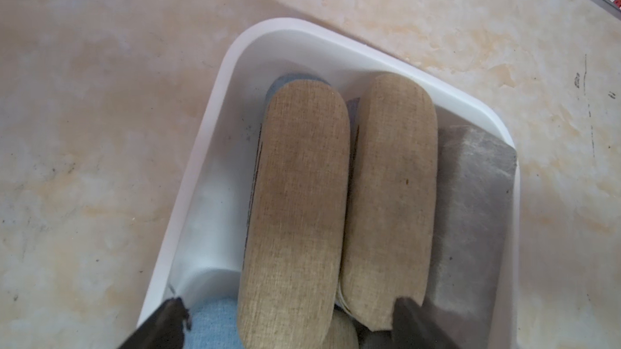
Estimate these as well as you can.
<question>Avoiding the white tub at <283, 46>: gripper up or down in frame?</question>
<answer>down</answer>
<question>Is a 0.3 m forward movement of the gripper going to overshoot the white tub at <283, 46> with the fingertips? Return a boolean.</question>
<answer>true</answer>
<question>If the rounded tan fabric case at <298, 206> is your reference, is the white tub at <283, 46> up or down in this image?</question>
<answer>up</answer>
